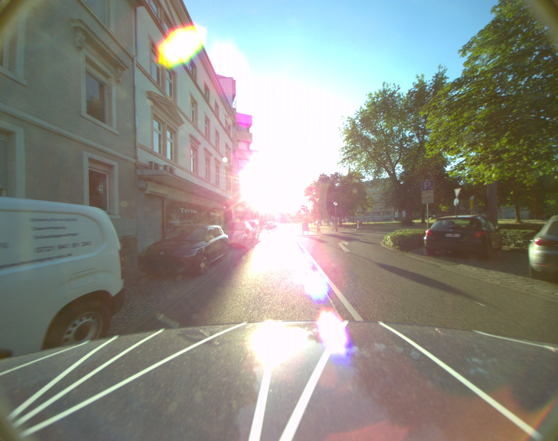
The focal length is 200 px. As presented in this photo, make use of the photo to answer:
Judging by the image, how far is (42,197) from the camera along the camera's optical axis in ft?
18.3

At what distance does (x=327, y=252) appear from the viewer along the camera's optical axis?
9929 mm

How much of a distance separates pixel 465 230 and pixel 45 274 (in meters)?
9.69

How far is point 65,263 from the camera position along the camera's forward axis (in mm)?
2100

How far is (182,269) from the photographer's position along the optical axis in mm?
5122

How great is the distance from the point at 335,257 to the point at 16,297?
8.27 meters

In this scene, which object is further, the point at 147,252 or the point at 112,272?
the point at 147,252

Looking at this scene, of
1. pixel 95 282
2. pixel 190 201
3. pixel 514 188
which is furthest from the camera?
pixel 514 188

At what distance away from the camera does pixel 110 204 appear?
25.9ft

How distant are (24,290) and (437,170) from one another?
40.2 metres

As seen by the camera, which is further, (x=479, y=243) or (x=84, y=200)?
(x=84, y=200)

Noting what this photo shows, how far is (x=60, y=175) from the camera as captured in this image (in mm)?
6047

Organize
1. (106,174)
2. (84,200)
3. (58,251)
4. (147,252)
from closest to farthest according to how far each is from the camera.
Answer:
(58,251), (147,252), (84,200), (106,174)

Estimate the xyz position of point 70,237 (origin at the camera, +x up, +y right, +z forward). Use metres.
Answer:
(-0.16, -2.36, 2.21)

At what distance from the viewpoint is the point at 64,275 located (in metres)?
2.09

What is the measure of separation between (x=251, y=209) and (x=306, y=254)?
114ft

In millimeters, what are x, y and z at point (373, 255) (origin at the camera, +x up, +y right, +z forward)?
(-1445, 4184, 8783)

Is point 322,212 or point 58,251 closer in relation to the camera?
point 58,251

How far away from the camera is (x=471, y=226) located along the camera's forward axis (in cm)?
648

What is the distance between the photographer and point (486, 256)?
6253 millimetres

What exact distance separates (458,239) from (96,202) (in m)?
13.2

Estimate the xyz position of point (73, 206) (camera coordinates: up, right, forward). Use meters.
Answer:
(0.54, -6.76, 6.40)

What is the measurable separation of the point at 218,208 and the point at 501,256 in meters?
19.6
